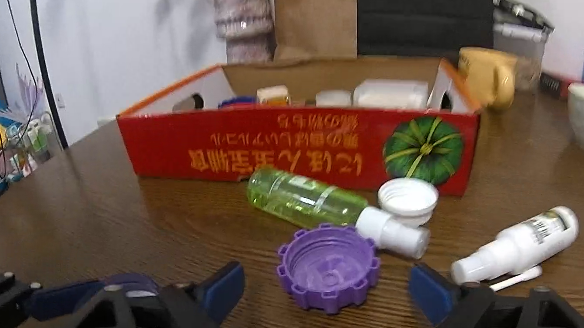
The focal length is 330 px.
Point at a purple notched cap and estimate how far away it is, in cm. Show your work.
Position in the image: (328, 273)
Edges: (281, 284), (375, 252)
Apparent span = √((375 − 281)² + (284 − 252)²) = 99 px
Physical span ≈ 4.8 cm
Distance = focal length × physical span / apparent span = 330 × 4.8 / 99 = 16.0 cm
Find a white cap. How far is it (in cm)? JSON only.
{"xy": [408, 201], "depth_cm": 21.3}
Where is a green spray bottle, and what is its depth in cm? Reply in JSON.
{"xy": [302, 199], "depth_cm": 20.5}
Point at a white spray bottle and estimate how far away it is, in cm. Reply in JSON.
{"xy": [523, 247], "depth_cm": 15.5}
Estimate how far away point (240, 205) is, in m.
0.248
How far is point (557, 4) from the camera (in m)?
0.462
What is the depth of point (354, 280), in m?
0.151
